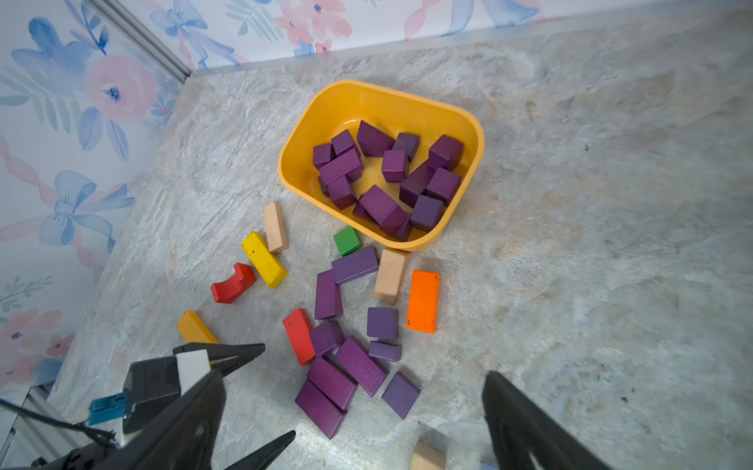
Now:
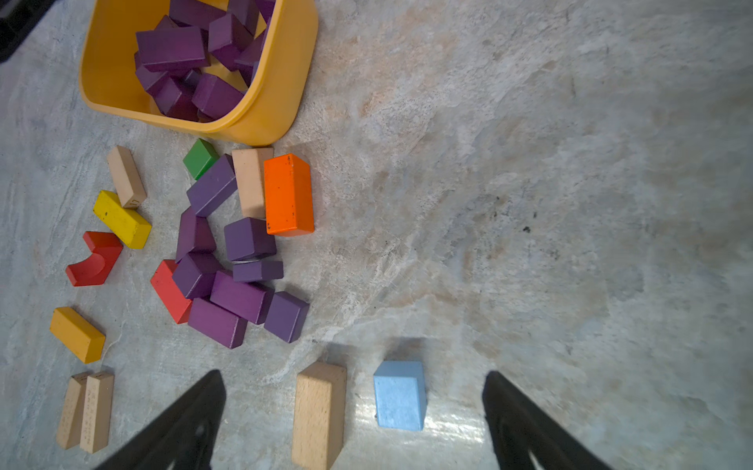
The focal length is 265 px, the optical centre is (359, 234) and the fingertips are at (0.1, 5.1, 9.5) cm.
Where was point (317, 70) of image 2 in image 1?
[460, 208]
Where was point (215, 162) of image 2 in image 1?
[361, 248]
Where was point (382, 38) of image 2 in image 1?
[519, 205]
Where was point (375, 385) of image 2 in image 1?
out of view
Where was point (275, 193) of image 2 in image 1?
[419, 299]
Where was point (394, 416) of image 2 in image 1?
out of view
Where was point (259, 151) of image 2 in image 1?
[405, 257]
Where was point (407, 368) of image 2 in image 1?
out of view
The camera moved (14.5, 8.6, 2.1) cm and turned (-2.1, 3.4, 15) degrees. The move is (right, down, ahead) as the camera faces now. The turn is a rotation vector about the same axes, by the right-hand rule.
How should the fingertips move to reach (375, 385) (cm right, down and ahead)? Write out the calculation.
Same point in image 1: out of view, so can't triangulate
Depth ~ 19.0 cm
Right of the camera ~ 1.2 cm
Down from the camera ~ 10.1 cm
From the fingertips = (right, down, depth) - fingertips = (1.2, 10.1, 19.0) - (0.1, 5.1, 9.5) = (1.1, 5.0, 9.5) cm
Between the fingers? no
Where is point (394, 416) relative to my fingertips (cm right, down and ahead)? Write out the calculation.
Same point in image 1: out of view, so can't triangulate
Depth ~ 18.5 cm
Right of the camera ~ 2.4 cm
Down from the camera ~ 11.9 cm
From the fingertips = (right, down, depth) - fingertips = (2.4, 11.9, 18.5) - (0.1, 5.1, 9.5) = (2.3, 6.8, 9.0) cm
Between the fingers? no
